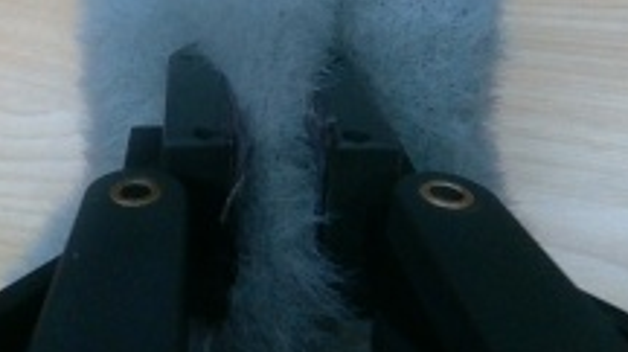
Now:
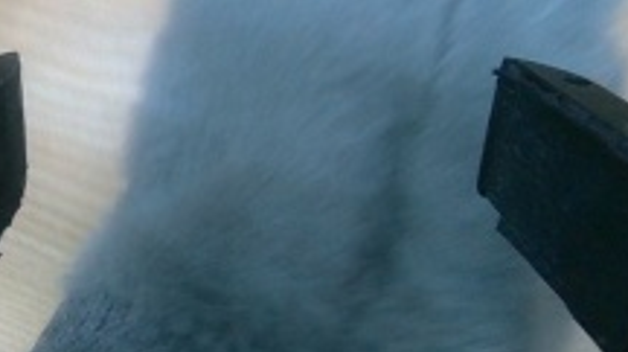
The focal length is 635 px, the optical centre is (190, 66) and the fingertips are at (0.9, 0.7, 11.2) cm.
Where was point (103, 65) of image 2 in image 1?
[26, 144]
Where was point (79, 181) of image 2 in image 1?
[18, 260]
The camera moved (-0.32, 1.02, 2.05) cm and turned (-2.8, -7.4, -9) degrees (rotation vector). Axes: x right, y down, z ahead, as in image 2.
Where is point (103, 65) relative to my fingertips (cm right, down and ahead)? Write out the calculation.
In image 1: (26, 144)
Lens distortion: small
With the camera's turn undone = (26, 144) rotated by (2.8, 7.4, 9) degrees = (104, 92)
Parallax in y = 92 - 65 = 27 px
Pixels from centre = 92 - 66 = 26 px
Depth = (focal length · move down - pixels from centre · move ahead) / parallax = (635 · 1.02 - 26 · 2.05) / 27 = (647.7 - 53.3) / 27 = 594.4 / 27 = 22.0 cm
Right of the camera = (x - centre x) · depth / focal length = (103 - 190) · 22.0 / 635 = -3.0 cm
Down from the camera = (y - centre y) · depth / focal length = (65 - 66) · 22.0 / 635 = 0.0 cm
From the fingertips = (right, down, depth) - fingertips = (-3.0, 0.0, 22.0) - (0.9, 0.7, 11.2) = (-3.9, -0.7, 10.8) cm
Is that point where the fingertips would close? no
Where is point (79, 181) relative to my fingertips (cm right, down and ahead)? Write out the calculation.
In image 1: (18, 260)
Lens distortion: small
With the camera's turn undone = (18, 260) rotated by (2.8, 7.4, 9) degrees = (80, 200)
Parallax in y = 200 - 181 = 19 px
Pixels from centre = 200 - 66 = 134 px
Depth = (focal length · move down - pixels from centre · move ahead) / parallax = (635 · 1.02 - 134 · 2.05) / 19 = (647.7 - 274.7) / 19 = 373 / 19 = 19.6 cm
Right of the camera = (x - centre x) · depth / focal length = (79 - 190) · 19.6 / 635 = -3.4 cm
Down from the camera = (y - centre y) · depth / focal length = (181 - 66) · 19.6 / 635 = 3.5 cm
From the fingertips = (right, down, depth) - fingertips = (-3.4, 3.5, 19.6) - (0.9, 0.7, 11.2) = (-4.3, 2.8, 8.4) cm
Is that point where the fingertips would close? no
